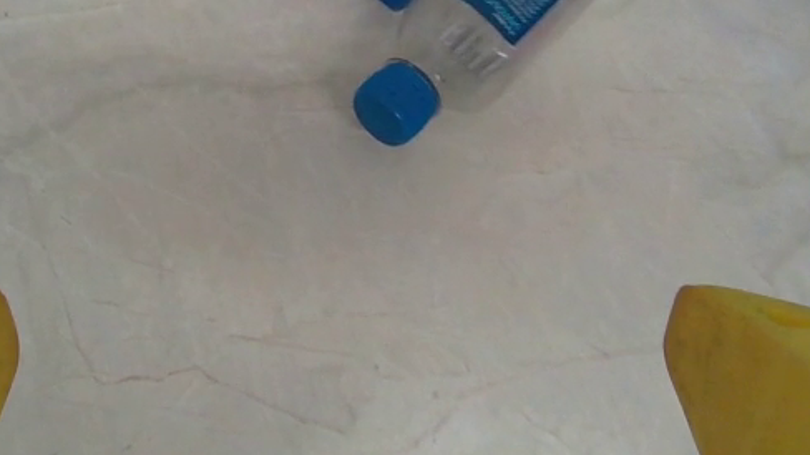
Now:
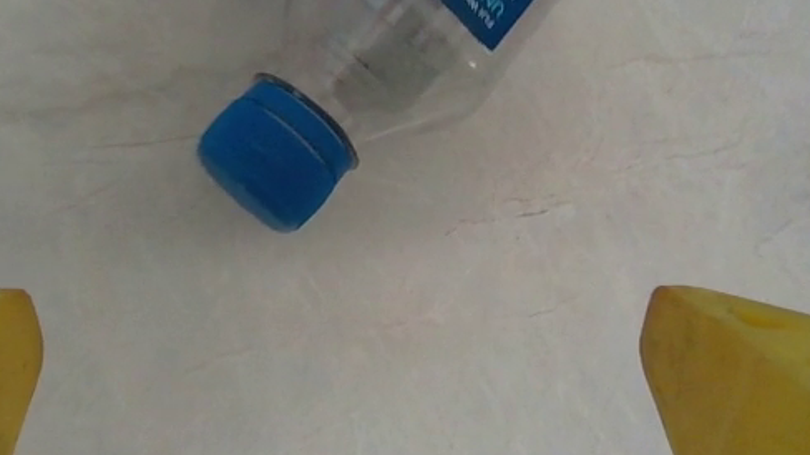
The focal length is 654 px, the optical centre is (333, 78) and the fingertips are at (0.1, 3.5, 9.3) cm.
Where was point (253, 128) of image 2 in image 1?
[389, 79]
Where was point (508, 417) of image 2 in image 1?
[530, 289]
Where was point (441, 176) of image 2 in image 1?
[485, 143]
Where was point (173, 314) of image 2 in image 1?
[327, 205]
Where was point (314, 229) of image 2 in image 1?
[410, 166]
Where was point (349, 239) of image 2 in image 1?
[430, 174]
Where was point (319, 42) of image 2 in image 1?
[421, 42]
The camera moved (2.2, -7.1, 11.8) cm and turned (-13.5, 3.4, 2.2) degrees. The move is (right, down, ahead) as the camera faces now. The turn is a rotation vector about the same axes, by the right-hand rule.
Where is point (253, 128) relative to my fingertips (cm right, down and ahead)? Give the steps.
Match in image 1: (389, 79)
Lens distortion: small
With the camera's turn undone = (389, 79) rotated by (13.5, -3.4, -2.2) degrees = (348, -79)
Shift in y = -79 - 128 = -207 px
Pixels from centre = -79 - 78 = -157 px
Depth = (focal length * move down - pixels from centre * move ahead) / shift = (654 * (-7.1) - (-157) * 11.8) / (-207) = (-4643.4 - (-1852.6)) / (-207) = -2790.8 / (-207) = 13.5 cm
Right of the camera = (x - centre x) * depth / focal length = (253 - 333) * 13.5 / 654 = -1.7 cm
Down from the camera = (y - centre y) * depth / focal length = (128 - 78) * 13.5 / 654 = 1.0 cm
Offset = (right, down, depth) - fingertips = (-1.7, 1.0, 13.5) - (0.1, 3.5, 9.3) = (-1.8, -2.5, 4.2) cm
Is that point where the fingertips would close? no
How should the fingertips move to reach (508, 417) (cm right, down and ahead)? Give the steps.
Match in image 1: (530, 289)
Lens distortion: small
With the camera's turn undone = (530, 289) rotated by (13.5, -3.4, -2.2) degrees = (485, 120)
Shift in y = 120 - 417 = -297 px
Pixels from centre = 120 - 78 = 42 px
Depth = (focal length * move down - pixels from centre * move ahead) / shift = (654 * (-7.1) - 42 * 11.8) / (-297) = (-4643.4 - 495.6) / (-297) = -5139 / (-297) = 17.3 cm
Right of the camera ≈ 4.7 cm
Down from the camera ≈ 9.1 cm
Offset = (right, down, depth) - fingertips = (4.7, 9.1, 17.3) - (0.1, 3.5, 9.3) = (4.6, 5.6, 8.0) cm
Is that point where the fingertips would close? no
